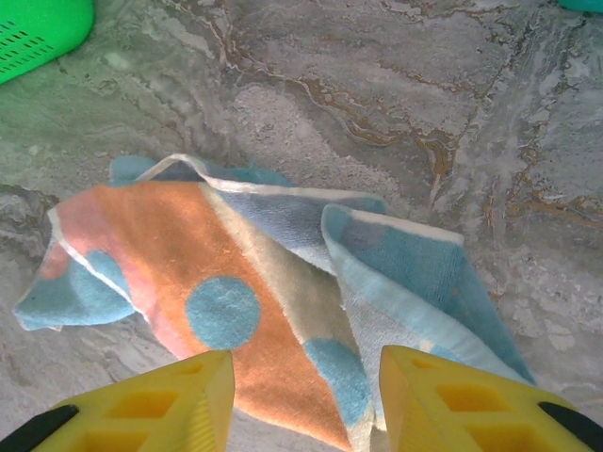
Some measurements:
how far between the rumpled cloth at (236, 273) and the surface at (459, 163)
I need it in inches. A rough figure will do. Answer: Roughly 6 in in a straight line.
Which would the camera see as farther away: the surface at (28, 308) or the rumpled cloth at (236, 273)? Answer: My answer is the surface at (28, 308).
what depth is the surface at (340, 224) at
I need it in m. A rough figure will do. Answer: 0.19 m or so.
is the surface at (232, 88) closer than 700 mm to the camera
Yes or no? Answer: Yes
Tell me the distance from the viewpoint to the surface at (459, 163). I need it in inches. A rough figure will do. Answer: The surface at (459, 163) sits about 9 in away.
